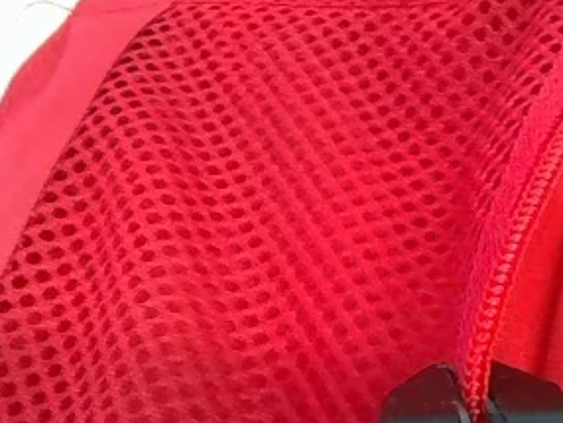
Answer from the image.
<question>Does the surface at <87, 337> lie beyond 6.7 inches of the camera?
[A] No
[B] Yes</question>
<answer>[A] No</answer>
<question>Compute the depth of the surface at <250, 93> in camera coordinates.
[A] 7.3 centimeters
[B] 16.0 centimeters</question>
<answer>[B] 16.0 centimeters</answer>
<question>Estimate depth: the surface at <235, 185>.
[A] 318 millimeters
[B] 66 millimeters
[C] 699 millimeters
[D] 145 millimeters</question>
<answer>[D] 145 millimeters</answer>
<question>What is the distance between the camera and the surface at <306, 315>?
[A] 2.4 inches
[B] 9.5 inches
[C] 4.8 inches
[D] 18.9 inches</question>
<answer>[C] 4.8 inches</answer>
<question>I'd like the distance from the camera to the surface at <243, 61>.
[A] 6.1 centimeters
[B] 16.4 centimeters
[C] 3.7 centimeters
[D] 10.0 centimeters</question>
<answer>[B] 16.4 centimeters</answer>
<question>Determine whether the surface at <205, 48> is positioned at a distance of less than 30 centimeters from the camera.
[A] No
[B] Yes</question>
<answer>[B] Yes</answer>
